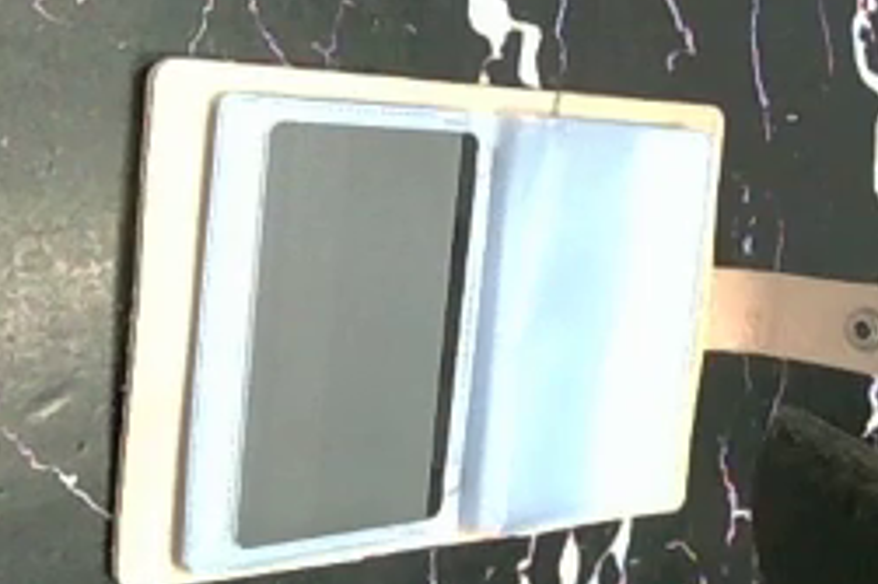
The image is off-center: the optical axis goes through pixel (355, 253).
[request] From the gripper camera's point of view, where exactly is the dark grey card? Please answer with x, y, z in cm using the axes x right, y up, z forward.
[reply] [-0.2, -1.6, 28.1]
